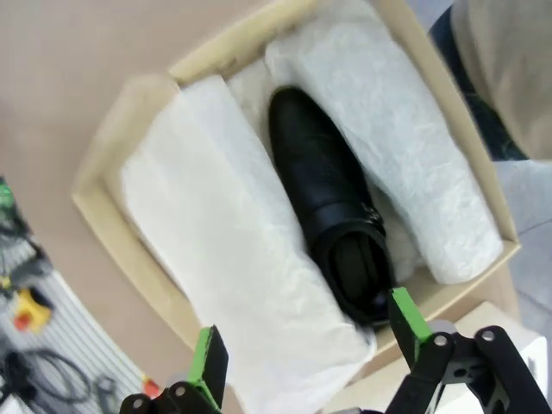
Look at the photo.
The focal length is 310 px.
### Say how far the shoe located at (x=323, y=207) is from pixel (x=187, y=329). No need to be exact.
10 inches.

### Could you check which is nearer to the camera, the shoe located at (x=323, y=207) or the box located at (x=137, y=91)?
The box.

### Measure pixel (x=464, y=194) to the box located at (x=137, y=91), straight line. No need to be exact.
13 inches.

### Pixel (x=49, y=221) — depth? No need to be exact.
15 inches.

